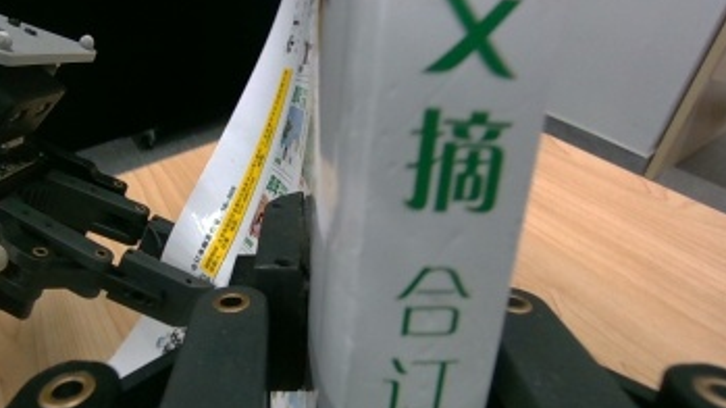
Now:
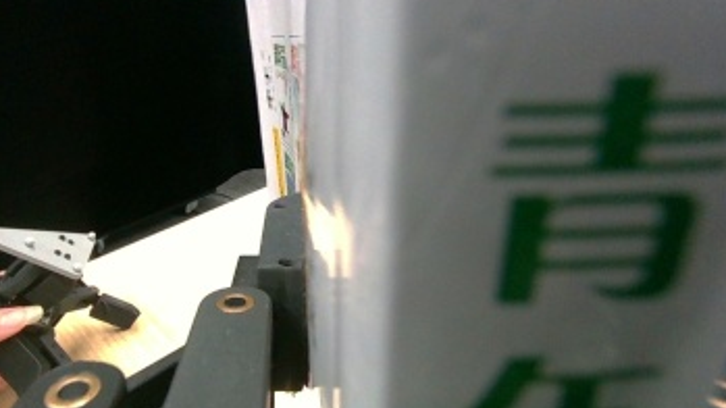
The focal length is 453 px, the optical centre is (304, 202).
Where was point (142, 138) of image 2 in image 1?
[201, 20]
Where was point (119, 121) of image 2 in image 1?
out of view
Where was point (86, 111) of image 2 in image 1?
out of view
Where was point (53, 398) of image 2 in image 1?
on the gripper
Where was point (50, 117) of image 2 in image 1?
out of view
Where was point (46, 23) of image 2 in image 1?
out of view
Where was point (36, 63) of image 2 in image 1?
out of view
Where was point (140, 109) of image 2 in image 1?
out of view
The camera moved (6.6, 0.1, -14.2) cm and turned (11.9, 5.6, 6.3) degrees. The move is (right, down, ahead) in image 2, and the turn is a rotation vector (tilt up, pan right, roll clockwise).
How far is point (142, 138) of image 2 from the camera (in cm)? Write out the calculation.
Match in image 1: (201, 20)
Lens distortion: small
Without the rotation = (201, 20) rotated by (-11.9, -5.6, -6.3) degrees = (146, 133)
Disparity in y = 133 - 138 = -5 px, too small to triangulate
Depth: about 151.1 cm
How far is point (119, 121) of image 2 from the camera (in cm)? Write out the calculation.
Match in image 1: out of view, so can't triangulate
Depth: about 143.7 cm
